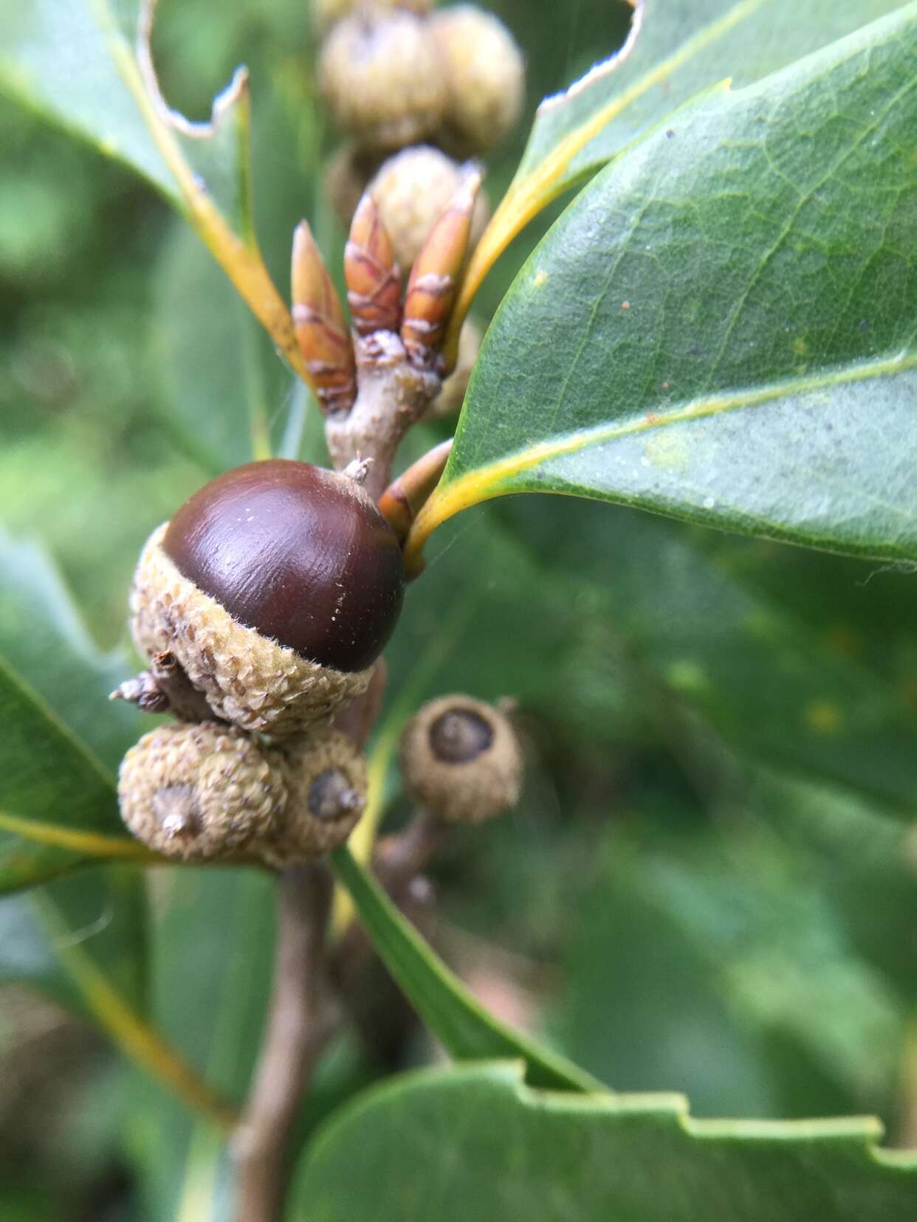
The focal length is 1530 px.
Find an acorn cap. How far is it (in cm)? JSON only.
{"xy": [231, 653], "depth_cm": 7.8}
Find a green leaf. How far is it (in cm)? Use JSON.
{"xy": [447, 989], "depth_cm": 9.0}
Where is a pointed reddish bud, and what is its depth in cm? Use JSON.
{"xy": [438, 277], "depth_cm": 8.7}
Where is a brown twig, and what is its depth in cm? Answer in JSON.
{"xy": [396, 881], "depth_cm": 10.2}
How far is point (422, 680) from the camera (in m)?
0.124
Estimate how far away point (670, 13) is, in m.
0.092
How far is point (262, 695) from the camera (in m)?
0.079
